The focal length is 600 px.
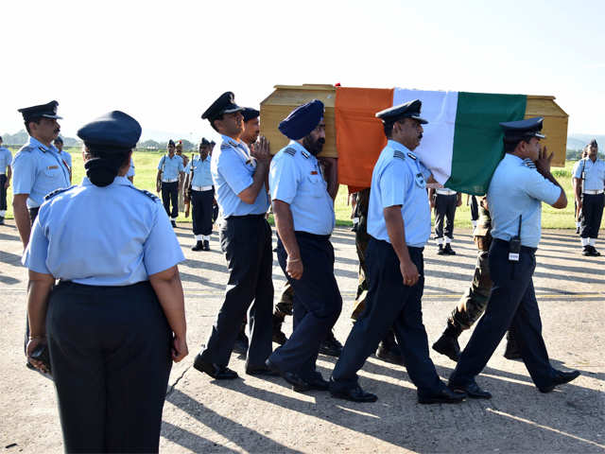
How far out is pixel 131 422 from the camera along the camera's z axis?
238 cm

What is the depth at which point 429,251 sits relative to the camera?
10.8 meters

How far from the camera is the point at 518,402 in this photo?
414cm

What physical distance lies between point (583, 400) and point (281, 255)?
234cm

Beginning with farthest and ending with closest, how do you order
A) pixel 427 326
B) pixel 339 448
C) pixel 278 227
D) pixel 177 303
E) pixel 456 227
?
pixel 456 227
pixel 427 326
pixel 278 227
pixel 339 448
pixel 177 303

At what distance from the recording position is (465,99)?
4.62m

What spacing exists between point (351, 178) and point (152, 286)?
2603 millimetres

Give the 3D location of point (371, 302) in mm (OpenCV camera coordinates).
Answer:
(460, 505, 4051)

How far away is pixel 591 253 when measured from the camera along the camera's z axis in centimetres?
1059

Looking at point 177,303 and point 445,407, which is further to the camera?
point 445,407

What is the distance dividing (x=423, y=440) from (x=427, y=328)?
2399 millimetres

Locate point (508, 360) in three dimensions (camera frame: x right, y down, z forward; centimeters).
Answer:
(172, 112, 505)

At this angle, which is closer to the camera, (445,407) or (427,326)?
(445,407)

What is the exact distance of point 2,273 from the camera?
8.52 m

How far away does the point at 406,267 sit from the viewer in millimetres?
3891

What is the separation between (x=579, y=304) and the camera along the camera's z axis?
22.7 feet

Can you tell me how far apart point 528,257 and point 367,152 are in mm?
1452

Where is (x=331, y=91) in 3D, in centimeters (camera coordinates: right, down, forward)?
(23, -107, 477)

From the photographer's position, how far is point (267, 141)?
4.62m

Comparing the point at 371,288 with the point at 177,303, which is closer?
the point at 177,303

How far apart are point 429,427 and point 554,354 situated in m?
1.93

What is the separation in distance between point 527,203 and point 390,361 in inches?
69.0

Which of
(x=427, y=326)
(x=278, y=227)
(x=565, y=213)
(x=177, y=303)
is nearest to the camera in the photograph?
(x=177, y=303)
